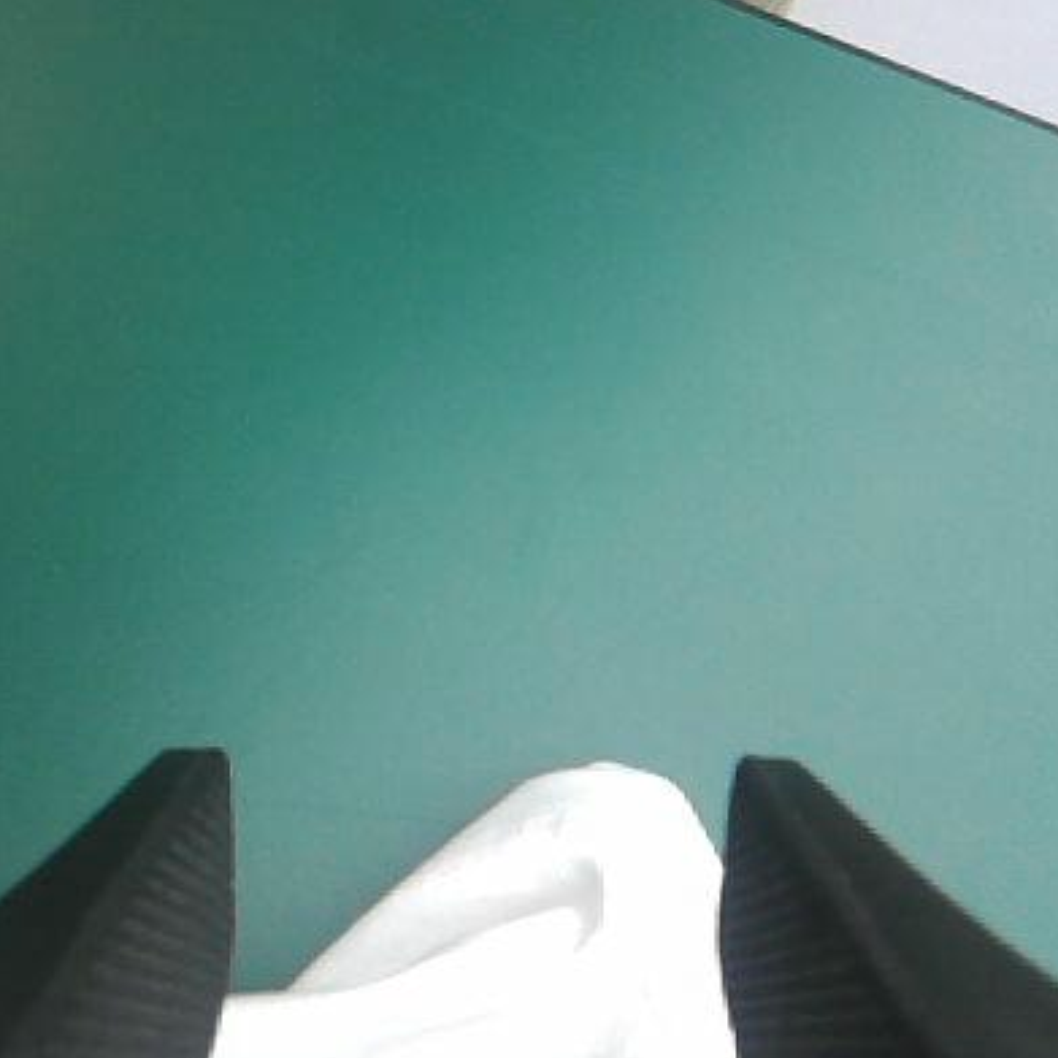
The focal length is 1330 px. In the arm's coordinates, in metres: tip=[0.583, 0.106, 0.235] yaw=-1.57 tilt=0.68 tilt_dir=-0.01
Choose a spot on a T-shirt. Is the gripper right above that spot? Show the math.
T-shirt: at (520, 997)
Where the gripper would land: (457, 895)
Offset right in the image ≈ 0.014 m
Offset up in the image ≈ -0.019 m
Image right, in the arm's axes = (cos(yaw), sin(yaw)) = (cos(-1.57), sin(-1.57)) = (0.001, -1.000)
Image up, in the arm's axes = (-sin(yaw), cos(yaw)) = (1.000, 0.001)
Move = offset right × image right + offset up × image up = 0.014 × (0.001, -1.000) + (-0.019) × (1.000, 0.001) = (-0.019, -0.014) m
New position = tip + move = (0.583, 0.106) + (-0.019, -0.014) = (0.564, 0.092) m
Length of the move = √((-0.019)² + (-0.014)²) = 0.024 m
Lined up (within 0.02 m)? 0.024 ≥ 0.02, so no
